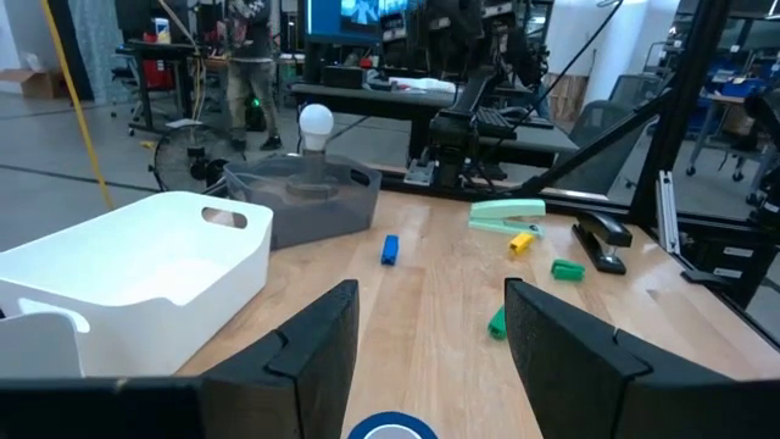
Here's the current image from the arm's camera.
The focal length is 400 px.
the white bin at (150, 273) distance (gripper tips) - 40.9 cm
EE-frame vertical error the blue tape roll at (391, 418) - 15.2 cm down
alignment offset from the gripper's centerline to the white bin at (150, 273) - 26.9 cm to the left; 13.7 cm down
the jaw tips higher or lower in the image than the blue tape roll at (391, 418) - higher
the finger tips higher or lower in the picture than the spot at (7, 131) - lower
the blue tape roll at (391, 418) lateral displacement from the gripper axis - 1.1 cm to the left
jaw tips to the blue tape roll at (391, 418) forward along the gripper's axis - 10.1 cm
